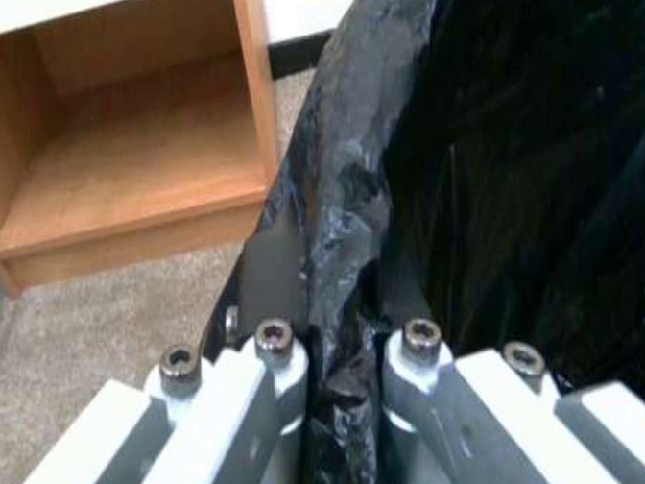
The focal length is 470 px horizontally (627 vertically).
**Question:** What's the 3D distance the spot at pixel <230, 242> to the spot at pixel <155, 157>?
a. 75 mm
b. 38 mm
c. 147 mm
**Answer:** c

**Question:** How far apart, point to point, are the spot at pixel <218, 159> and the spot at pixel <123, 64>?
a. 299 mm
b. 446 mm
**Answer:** a

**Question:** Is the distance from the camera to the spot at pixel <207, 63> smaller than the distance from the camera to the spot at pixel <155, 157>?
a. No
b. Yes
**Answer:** a

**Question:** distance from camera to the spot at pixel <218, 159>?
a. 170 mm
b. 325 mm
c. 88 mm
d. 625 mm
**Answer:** d

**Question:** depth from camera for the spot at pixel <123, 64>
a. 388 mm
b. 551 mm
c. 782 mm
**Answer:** c

